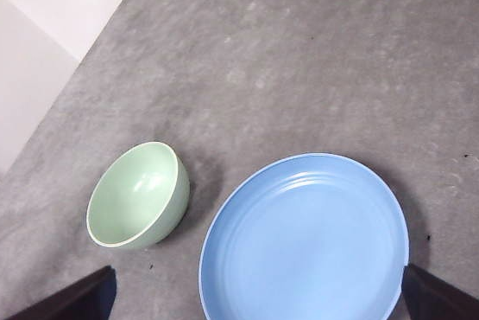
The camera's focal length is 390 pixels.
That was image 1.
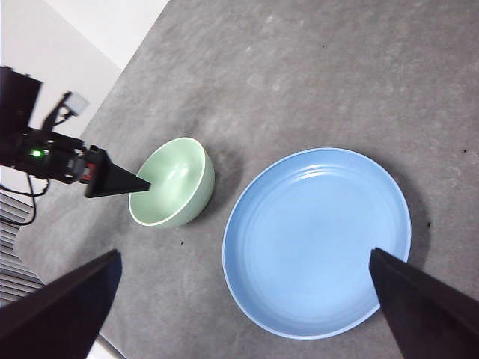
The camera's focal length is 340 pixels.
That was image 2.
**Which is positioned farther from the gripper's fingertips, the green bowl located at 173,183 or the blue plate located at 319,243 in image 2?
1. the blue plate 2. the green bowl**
2

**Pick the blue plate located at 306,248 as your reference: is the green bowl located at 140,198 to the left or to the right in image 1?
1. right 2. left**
2

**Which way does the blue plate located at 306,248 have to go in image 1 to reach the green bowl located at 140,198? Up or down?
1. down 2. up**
2

